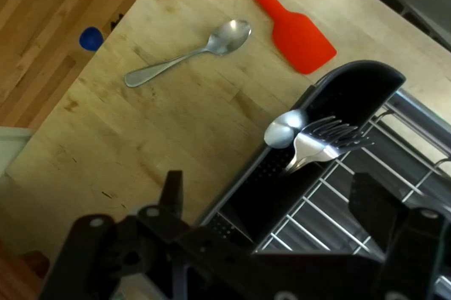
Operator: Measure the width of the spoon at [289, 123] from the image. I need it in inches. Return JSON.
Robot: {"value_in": 0.9}
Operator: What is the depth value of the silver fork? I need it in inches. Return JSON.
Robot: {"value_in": 10.3}
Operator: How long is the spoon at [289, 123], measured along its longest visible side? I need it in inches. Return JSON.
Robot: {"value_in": 1.6}
